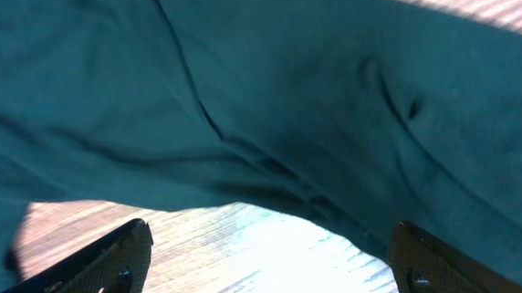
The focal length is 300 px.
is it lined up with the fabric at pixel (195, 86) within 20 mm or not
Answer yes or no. no
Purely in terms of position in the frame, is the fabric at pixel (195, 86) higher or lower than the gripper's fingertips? higher
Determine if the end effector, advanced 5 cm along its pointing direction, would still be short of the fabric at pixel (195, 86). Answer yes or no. yes
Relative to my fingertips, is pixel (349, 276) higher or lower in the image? lower
